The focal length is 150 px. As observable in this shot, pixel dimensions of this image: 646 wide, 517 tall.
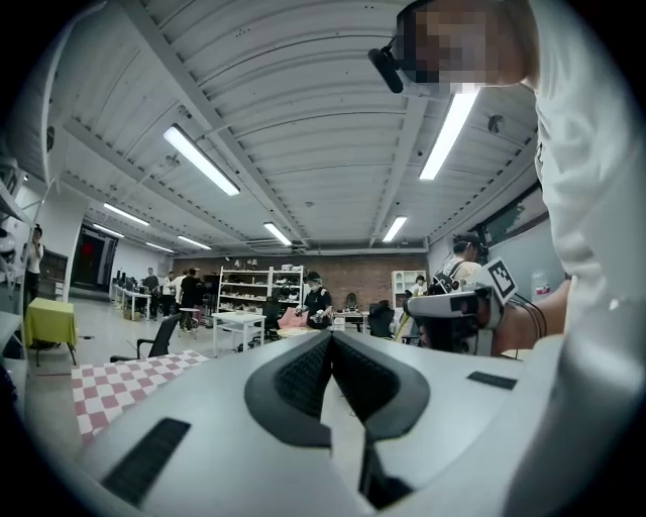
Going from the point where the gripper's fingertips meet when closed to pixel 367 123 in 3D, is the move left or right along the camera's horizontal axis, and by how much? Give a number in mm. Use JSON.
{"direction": "right", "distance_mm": 447}

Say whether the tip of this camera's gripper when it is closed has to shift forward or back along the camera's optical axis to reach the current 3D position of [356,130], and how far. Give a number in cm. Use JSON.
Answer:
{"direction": "forward", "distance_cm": 127.3}

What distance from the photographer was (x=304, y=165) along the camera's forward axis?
1.905m

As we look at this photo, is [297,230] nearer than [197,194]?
No

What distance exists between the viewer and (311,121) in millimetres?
1286

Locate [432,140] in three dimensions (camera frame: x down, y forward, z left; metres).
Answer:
(-1.403, 1.327, -1.282)

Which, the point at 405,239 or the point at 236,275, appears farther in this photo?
the point at 236,275

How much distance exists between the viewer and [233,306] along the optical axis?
442.9 centimetres

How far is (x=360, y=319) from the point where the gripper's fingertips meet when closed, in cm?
445.6

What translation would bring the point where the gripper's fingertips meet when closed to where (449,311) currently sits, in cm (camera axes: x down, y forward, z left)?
(2.2, 6.2, -16.6)

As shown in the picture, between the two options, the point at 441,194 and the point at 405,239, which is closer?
the point at 441,194

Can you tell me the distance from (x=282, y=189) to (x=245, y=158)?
845mm

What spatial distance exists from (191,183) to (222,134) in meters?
1.472

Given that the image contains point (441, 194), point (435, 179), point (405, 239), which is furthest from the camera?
point (405, 239)

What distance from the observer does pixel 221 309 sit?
173.70 inches

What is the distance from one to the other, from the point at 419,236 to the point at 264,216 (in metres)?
4.395

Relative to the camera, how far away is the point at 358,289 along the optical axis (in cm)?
447.9

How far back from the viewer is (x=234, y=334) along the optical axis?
262.6 centimetres

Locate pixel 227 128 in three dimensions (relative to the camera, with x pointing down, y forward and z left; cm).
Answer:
(-143.6, 121.2, 108.1)

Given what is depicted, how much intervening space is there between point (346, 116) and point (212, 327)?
5759 mm

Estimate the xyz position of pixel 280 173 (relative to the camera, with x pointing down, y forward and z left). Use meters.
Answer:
(-1.257, 2.038, 0.666)

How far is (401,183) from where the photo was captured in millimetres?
2163

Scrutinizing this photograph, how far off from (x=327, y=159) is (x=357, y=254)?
3290 millimetres

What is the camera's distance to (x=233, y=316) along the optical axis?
2.339 m

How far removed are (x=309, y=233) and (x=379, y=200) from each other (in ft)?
7.273

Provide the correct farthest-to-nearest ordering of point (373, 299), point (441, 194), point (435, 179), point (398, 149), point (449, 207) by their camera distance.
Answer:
point (373, 299) > point (449, 207) > point (441, 194) > point (435, 179) > point (398, 149)

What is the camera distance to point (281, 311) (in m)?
4.151
